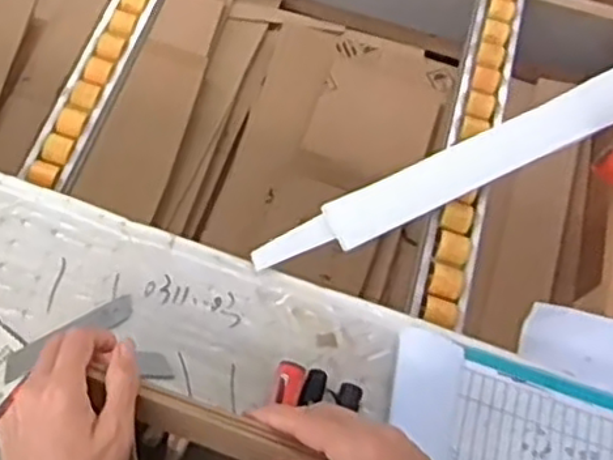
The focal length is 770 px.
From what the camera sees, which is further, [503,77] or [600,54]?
[600,54]

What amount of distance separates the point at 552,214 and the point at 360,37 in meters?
0.46

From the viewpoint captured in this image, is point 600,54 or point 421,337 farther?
point 600,54

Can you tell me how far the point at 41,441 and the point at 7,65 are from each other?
1.04 metres

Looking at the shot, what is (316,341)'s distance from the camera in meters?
0.59

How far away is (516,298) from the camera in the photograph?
4.088 ft

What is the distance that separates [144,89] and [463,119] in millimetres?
725

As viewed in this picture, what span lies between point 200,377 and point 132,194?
716 mm

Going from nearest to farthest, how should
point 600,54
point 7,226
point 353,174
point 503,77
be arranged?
1. point 7,226
2. point 503,77
3. point 600,54
4. point 353,174

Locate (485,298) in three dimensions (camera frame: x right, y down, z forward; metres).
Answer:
(0.251, 0.094, 1.230)

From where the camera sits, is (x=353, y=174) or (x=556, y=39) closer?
(x=556, y=39)

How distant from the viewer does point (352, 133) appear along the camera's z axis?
1305 mm

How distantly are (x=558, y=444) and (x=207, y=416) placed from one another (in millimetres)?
253

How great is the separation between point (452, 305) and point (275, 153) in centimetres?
68.2

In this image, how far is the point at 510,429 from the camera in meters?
0.59

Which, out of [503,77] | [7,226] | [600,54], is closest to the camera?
[7,226]

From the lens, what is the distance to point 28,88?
4.318 ft

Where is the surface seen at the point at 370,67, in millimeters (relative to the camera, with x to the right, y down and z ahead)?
(108, -295, 1404)

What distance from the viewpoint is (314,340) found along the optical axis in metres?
0.59

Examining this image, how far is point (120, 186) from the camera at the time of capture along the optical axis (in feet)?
4.04

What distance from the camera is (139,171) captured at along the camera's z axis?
125.2 cm

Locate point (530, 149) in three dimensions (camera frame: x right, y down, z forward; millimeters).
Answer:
(182, -72, 696)

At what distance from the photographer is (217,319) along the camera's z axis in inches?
23.08
